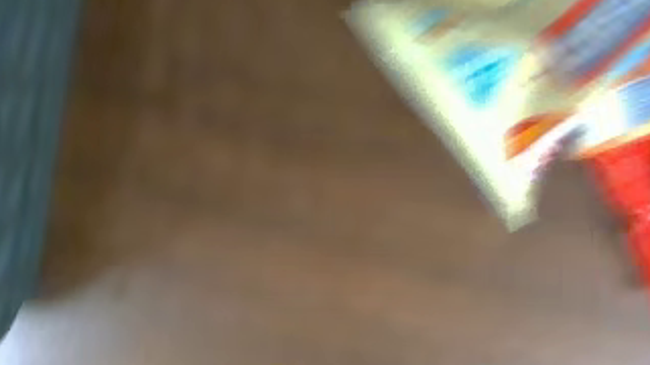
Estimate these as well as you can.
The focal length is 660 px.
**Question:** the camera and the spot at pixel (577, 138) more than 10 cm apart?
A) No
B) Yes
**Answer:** B

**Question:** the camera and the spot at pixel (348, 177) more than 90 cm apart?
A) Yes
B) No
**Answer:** B

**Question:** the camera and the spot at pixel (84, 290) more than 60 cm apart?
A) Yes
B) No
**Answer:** B

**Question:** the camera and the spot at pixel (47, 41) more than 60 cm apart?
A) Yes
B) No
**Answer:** B

